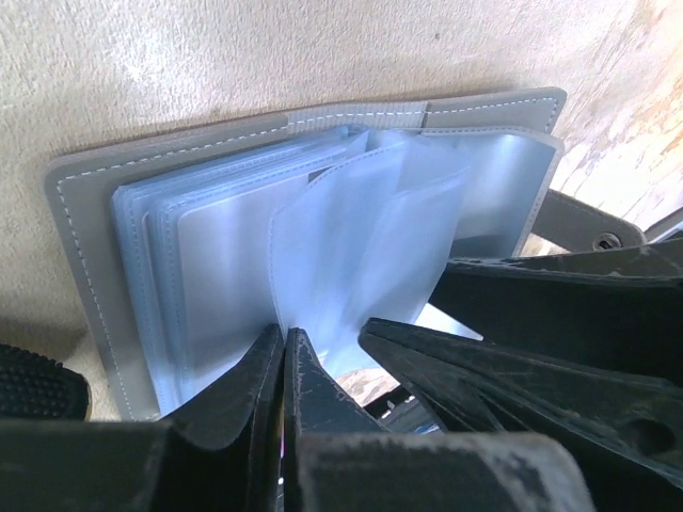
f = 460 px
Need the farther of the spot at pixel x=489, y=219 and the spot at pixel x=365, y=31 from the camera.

The spot at pixel x=489, y=219

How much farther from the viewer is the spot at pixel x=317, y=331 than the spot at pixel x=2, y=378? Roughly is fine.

Roughly 2 in

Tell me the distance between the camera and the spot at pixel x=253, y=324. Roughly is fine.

Roughly 5 in

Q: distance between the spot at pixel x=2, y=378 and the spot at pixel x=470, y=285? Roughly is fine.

Roughly 5 in

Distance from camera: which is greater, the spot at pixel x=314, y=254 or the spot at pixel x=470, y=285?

The spot at pixel x=470, y=285

